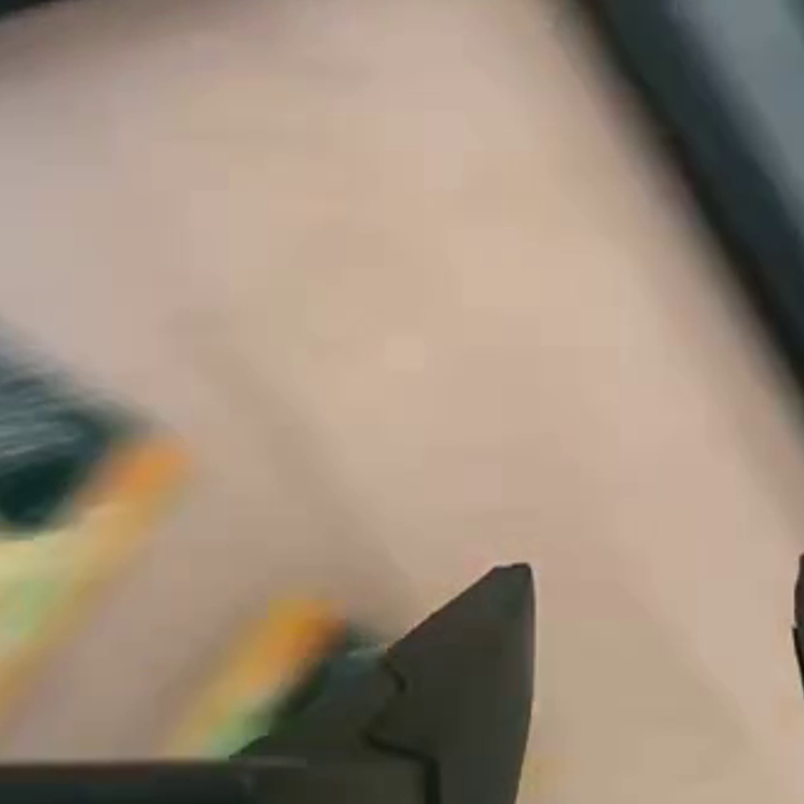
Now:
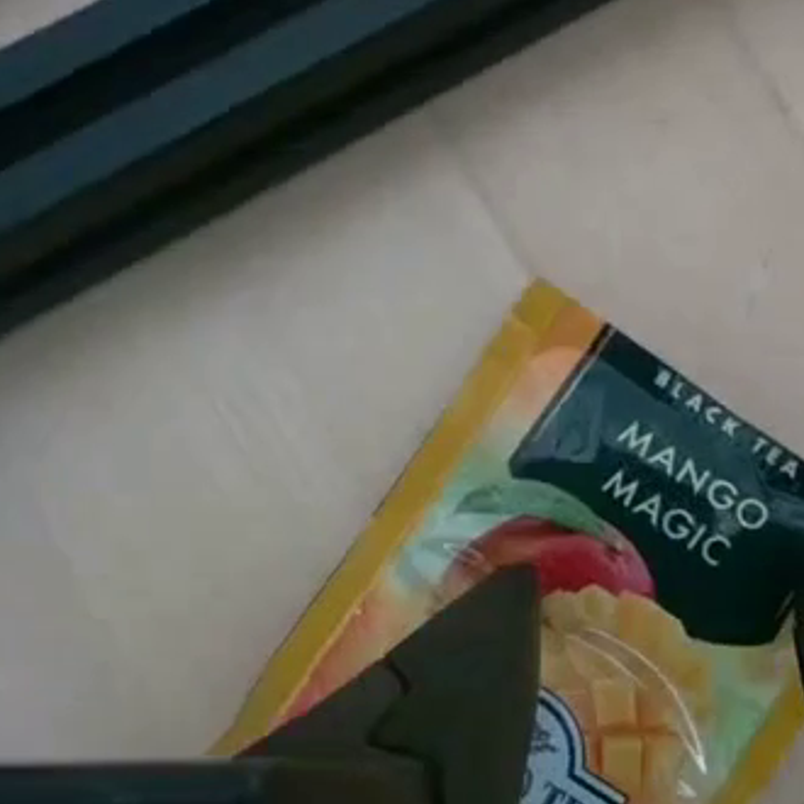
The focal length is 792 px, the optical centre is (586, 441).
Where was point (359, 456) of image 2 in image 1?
out of view
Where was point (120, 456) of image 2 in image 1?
out of view
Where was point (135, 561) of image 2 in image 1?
out of view
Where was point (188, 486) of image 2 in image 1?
out of view
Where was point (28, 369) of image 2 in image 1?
out of view
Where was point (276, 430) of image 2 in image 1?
out of view
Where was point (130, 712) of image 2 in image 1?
out of view
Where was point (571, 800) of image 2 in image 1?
out of view
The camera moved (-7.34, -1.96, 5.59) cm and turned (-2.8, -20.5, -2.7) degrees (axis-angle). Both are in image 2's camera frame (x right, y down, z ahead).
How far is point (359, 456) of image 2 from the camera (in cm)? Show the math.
In image 1: out of view, so can't triangulate
Estimated depth ≈ 11.2 cm
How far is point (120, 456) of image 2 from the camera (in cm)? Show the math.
In image 1: out of view, so can't triangulate
Estimated depth ≈ 10.9 cm
